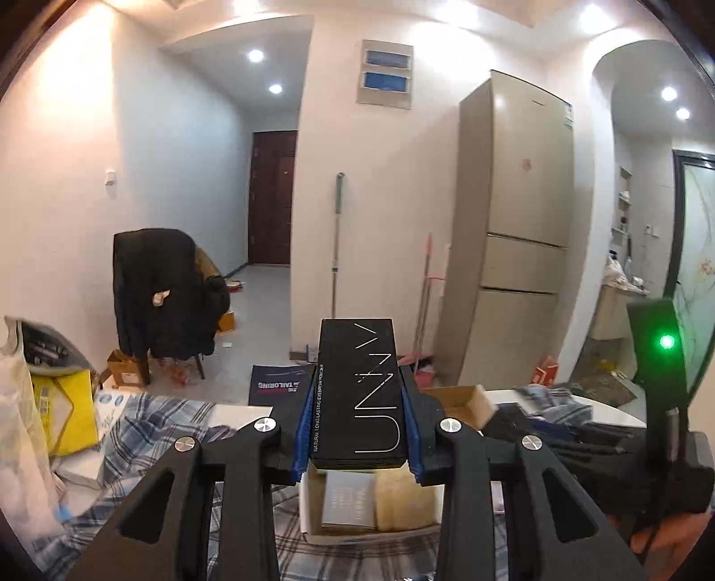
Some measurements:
The black eyebrow powder box at [357, 393] nearer to the lens than the point at [156, 265]? True or false?
=> True
What distance is there between the black eyebrow powder box at [357, 393] and the point at [196, 212]? Answer in a sentence.
=> The Euclidean distance from the black eyebrow powder box at [357, 393] to the point at [196, 212] measures 2.97 m.
nearer the camera? the point at [429, 250] or the point at [196, 212]
Answer in a sentence.
=> Between the point at [429, 250] and the point at [196, 212], the one closer to the camera is the point at [429, 250].
Which is more close to camera, the point at [279, 507] or the point at [392, 274]? Answer in a sentence.
=> Of the point at [279, 507] and the point at [392, 274], the shallower in depth is the point at [279, 507].
Next, the distance between the point at [392, 274] and the point at [156, 265]. Answer in a sentence.
=> Measured point to point, the point at [392, 274] and the point at [156, 265] are 1.29 m apart.
Which is nearest the camera out of the point at [421, 383] and the point at [124, 292]? Answer in a sentence.
=> Of the point at [421, 383] and the point at [124, 292], the camera is closer to the point at [124, 292].
